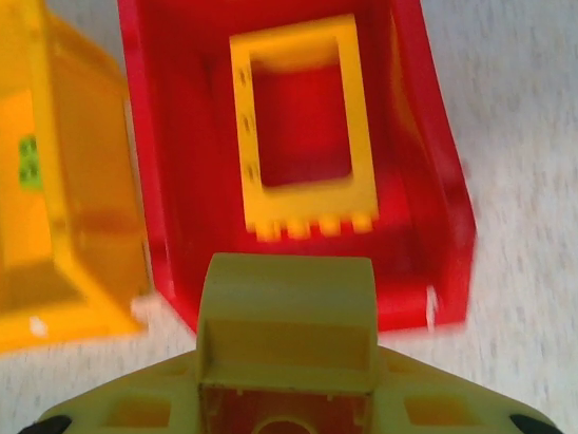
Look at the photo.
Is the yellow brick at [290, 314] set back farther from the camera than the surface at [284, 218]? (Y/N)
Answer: N
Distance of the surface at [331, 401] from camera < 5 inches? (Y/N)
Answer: Y
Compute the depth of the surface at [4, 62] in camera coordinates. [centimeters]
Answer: 23.6 centimeters
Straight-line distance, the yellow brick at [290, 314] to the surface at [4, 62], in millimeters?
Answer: 259 millimeters
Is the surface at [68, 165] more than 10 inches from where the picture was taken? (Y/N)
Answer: N
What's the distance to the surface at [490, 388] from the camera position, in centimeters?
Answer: 20.7 centimeters
